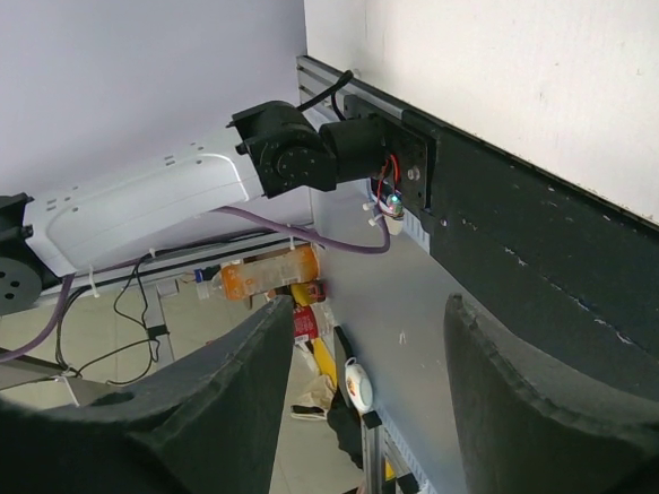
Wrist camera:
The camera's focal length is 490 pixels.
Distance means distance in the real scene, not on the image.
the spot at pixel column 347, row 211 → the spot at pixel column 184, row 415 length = 63 cm
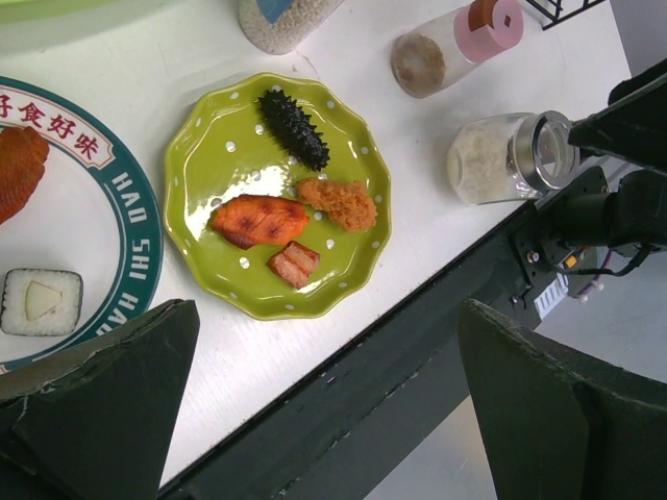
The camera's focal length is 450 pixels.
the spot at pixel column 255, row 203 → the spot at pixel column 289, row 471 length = 23 cm
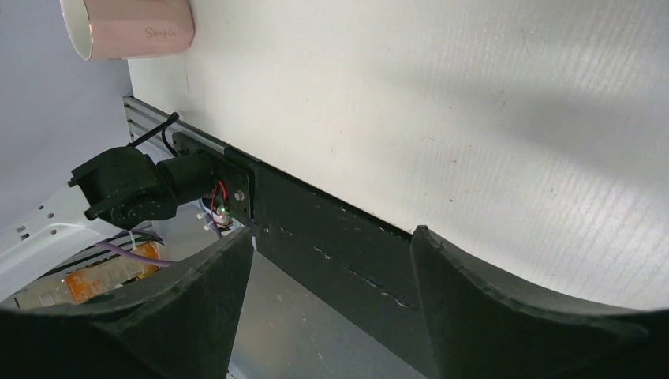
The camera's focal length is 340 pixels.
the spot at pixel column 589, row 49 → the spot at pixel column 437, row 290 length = 15 cm
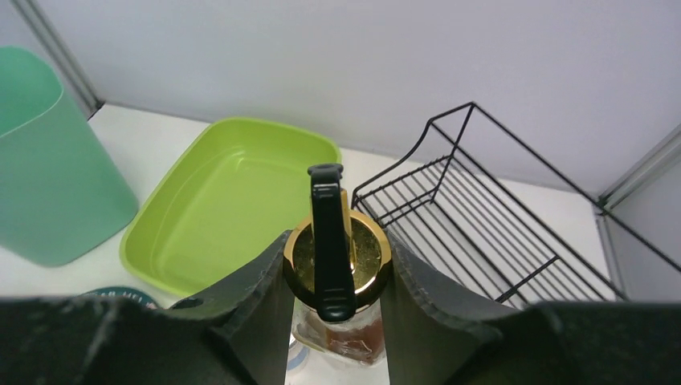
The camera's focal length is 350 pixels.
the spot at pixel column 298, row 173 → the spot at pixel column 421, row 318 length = 65 cm
